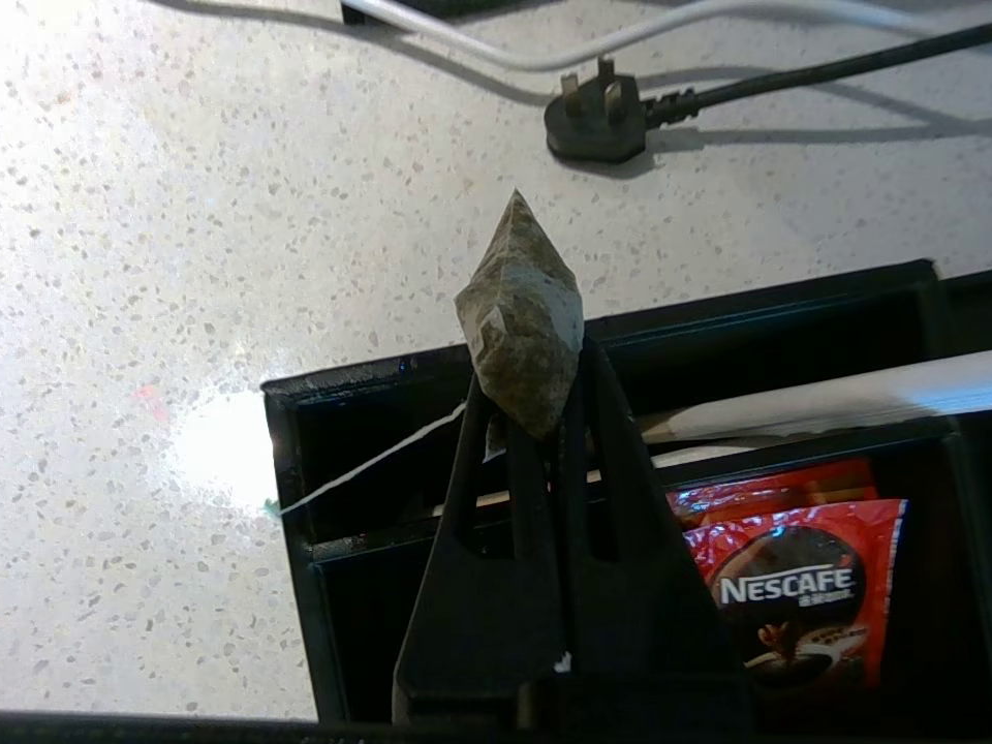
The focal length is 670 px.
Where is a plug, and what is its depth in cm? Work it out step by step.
Location: (595, 127)
Opposite edges: (546, 110), (644, 110)
Apparent span = 644 - 546 = 98 px
Actual span ≈ 3.8 cm
Depth = focal length * actual span / apparent span = 670 * 3.8 / 98 = 26.0 cm
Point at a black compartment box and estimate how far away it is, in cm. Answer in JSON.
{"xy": [876, 318], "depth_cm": 16.7}
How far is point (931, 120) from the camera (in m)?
0.283
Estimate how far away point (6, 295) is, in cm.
25.0
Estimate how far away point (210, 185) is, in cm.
26.6
